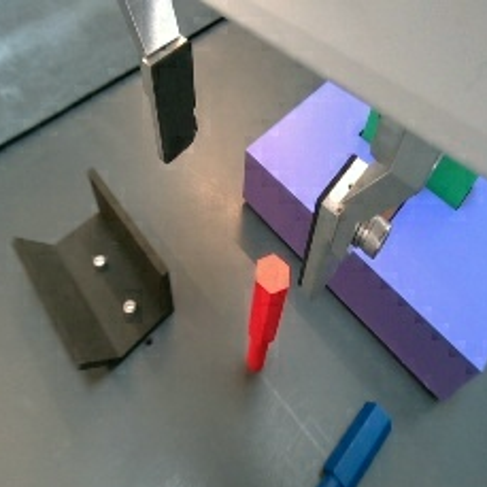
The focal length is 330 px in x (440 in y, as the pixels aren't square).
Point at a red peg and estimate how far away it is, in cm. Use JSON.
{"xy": [271, 283], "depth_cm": 19.8}
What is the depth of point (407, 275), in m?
0.260
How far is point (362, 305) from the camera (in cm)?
28.9
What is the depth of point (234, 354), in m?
0.287
